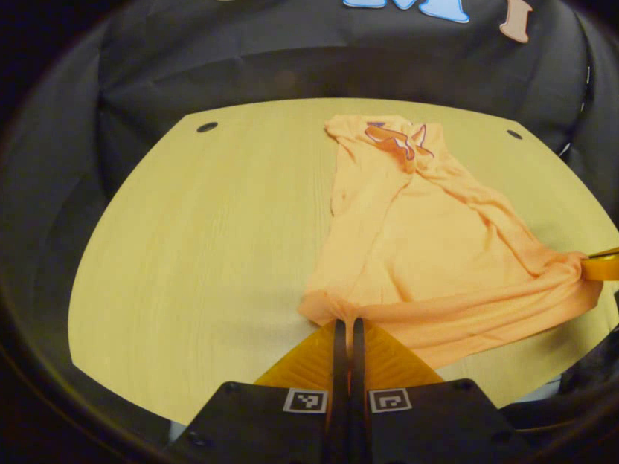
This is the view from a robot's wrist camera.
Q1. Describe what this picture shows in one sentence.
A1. An orange shirt is spread out on a light wooden table, with a gripper holding its near edge and another yellow-tipped gripper holding it at the right, in front of a black backdrop.

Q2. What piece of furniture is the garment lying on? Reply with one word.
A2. Table

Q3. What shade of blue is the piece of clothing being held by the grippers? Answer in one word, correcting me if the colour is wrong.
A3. Orange

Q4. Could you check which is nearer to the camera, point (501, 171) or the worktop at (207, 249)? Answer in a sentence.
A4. That would be the worktop at (207, 249).

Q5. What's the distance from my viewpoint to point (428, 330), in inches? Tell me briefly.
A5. Depth: 7.1 inches.

